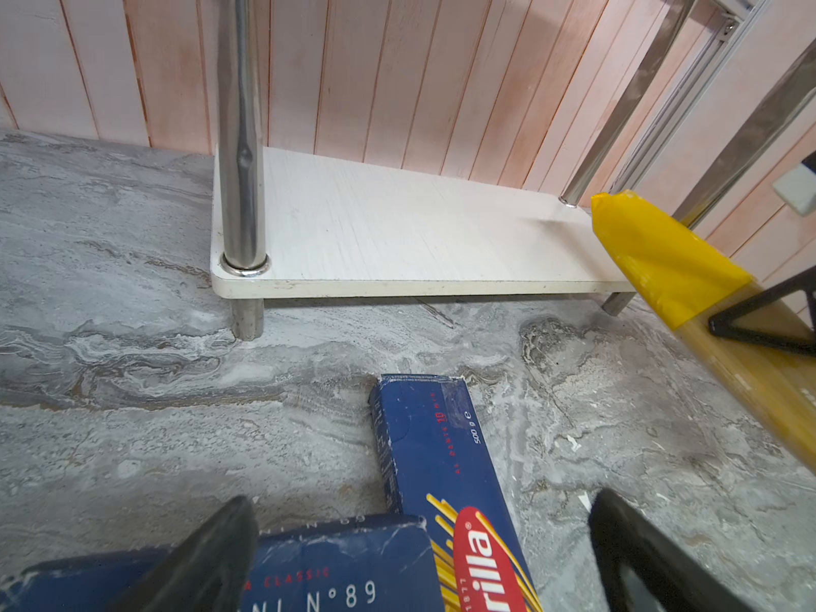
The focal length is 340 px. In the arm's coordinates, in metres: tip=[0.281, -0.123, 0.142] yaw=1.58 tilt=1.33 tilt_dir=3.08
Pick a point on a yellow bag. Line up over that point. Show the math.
Yellow bag: at (800, 393)
Going straight down, the gripper lands at: (372, 583)
Gap right in the picture ≈ 0.301 m
Gap up in the picture ≈ 0.113 m
Picture right, in the arm's axes = (cos(yaw), sin(yaw)) = (cos(1.58), sin(1.58)) = (-0.009, 1.000)
Picture up, in the arm's axes = (-sin(yaw), cos(yaw)) = (-1.000, -0.009)
Move = gap right × picture right + gap up × picture up = 0.301 × (-0.009, 1.000) + 0.113 × (-1.000, -0.009) = (-0.116, 0.300) m
Goal = tip + move = (0.281, -0.123) + (-0.116, 0.300) = (0.165, 0.177) m
Distance to move = √((-0.116)² + 0.300²) = 0.322 m
Lined up to begin with (within 0.02 m)? 0.322 ≥ 0.02, so no
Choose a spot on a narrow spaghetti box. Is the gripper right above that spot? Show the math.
Narrow spaghetti box: at (433, 455)
Going straight down, the gripper lands at: (372, 583)
Gap right in the picture ≈ 0.036 m
Gap up in the picture ≈ 0.069 m
Picture right, in the arm's axes = (cos(yaw), sin(yaw)) = (cos(1.58), sin(1.58)) = (-0.009, 1.000)
Picture up, in the arm's axes = (-sin(yaw), cos(yaw)) = (-1.000, -0.009)
Move = gap right × picture right + gap up × picture up = 0.036 × (-0.009, 1.000) + 0.069 × (-1.000, -0.009) = (-0.069, 0.035) m
Goal = tip + move = (0.281, -0.123) + (-0.069, 0.035) = (0.212, -0.088) m
Distance to move = √((-0.069)² + 0.035²) = 0.077 m
Lined up (within 0.02 m)? 0.077 ≥ 0.02, so no
